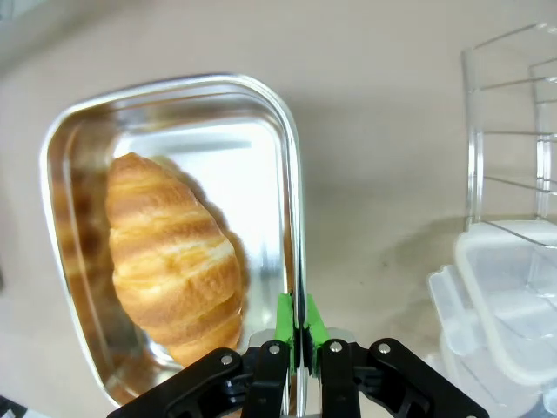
Point (396, 97) appears at a camera distance of 23.2 centimetres.
In camera coordinates, point (413, 191) has a depth of 24.7 centimetres.
A string stretched from point (36, 104) to point (345, 172) would measure 31.8 centimetres.
Going straight from point (332, 178) to point (234, 56) covers 12.8 centimetres.
